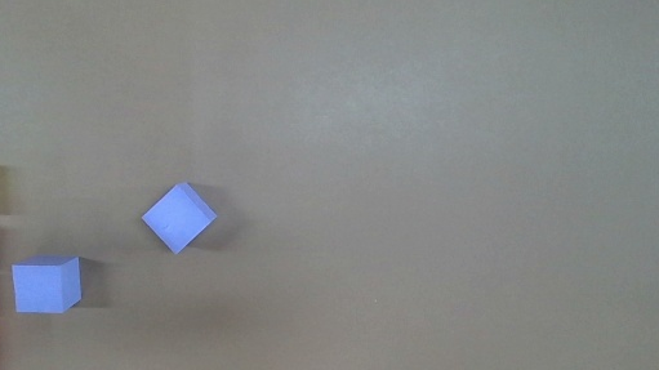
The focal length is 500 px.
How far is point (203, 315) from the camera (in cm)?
67.6
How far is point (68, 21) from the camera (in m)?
0.611
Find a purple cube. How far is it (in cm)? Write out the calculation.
Pixel: (181, 214)
Endpoints: (159, 235), (199, 197)
Span in pixels = √((199 - 159)² + (235 - 197)²) = 55 px
Physical span ≈ 6.6 cm
Distance from the camera = focal length · physical span / span in pixels = 500 · 6.6 / 55 = 60.0 cm
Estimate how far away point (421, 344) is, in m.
0.676
